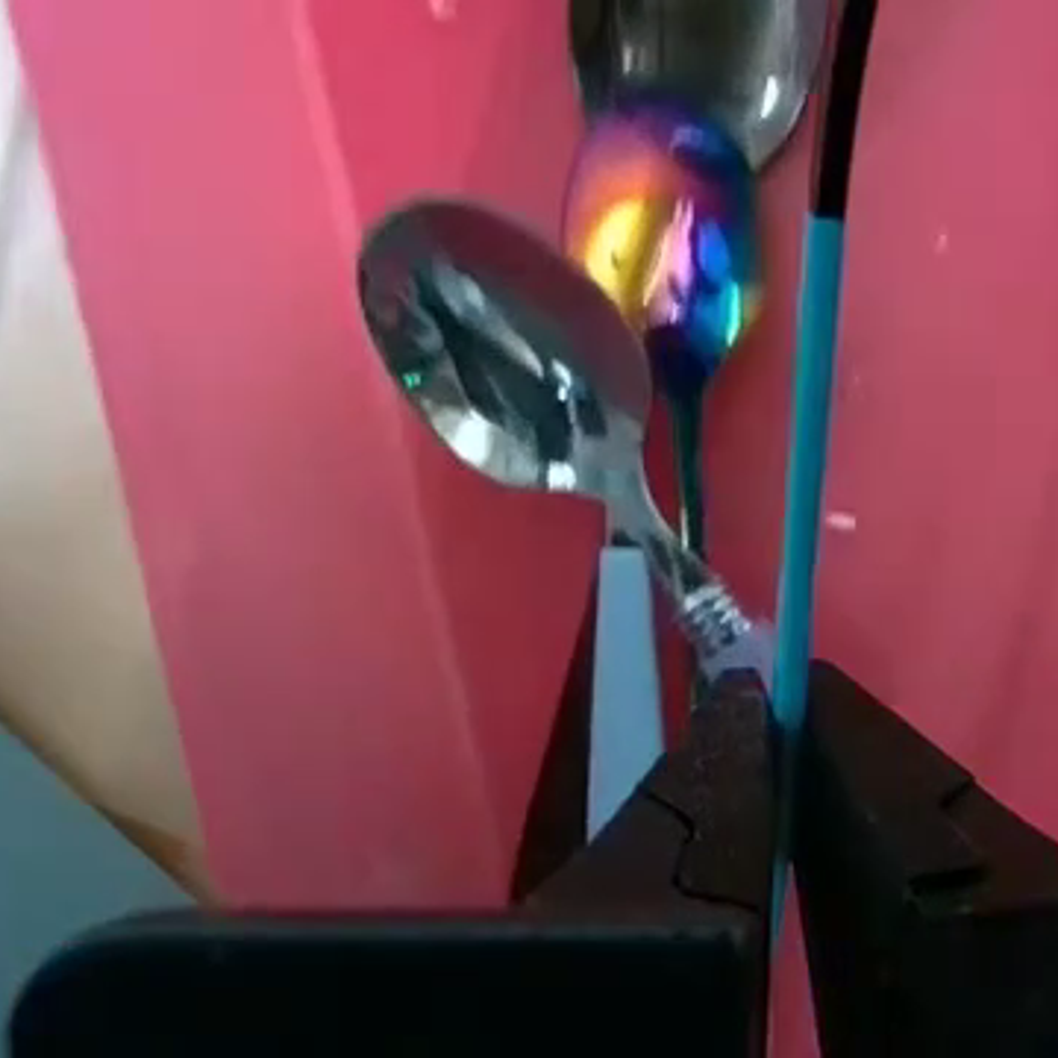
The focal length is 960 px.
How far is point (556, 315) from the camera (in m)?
0.14
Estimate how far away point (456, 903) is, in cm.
18.0
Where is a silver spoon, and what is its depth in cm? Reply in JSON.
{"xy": [730, 54], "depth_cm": 15.4}
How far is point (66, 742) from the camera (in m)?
0.19
